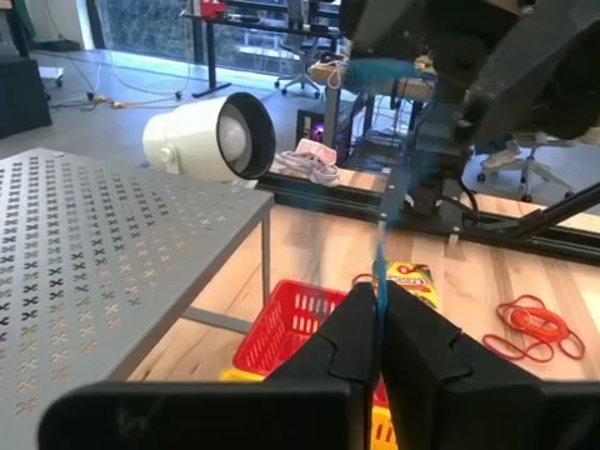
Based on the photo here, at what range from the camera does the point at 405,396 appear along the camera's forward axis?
0.244 ft

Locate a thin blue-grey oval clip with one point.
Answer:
(381, 285)

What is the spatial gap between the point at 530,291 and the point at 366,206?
263mm

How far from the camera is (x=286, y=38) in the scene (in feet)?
12.46

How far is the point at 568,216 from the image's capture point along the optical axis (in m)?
0.52

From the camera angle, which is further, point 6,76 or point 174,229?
point 6,76

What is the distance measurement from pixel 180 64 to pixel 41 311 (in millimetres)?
4744

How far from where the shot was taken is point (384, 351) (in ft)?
0.29

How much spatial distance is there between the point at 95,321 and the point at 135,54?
16.854 ft

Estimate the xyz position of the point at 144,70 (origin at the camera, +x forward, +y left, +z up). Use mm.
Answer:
(4652, 1702, 1702)

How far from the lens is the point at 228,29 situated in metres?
3.95

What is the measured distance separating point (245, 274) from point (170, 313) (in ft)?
0.90

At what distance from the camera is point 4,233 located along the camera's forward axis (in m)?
0.27

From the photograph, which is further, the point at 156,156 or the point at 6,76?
the point at 6,76

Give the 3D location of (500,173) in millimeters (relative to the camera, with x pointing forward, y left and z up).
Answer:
(2869, -1489, 386)

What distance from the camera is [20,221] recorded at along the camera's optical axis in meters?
0.28

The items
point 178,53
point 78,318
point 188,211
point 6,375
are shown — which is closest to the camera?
point 6,375

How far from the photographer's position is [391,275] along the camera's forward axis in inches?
19.03
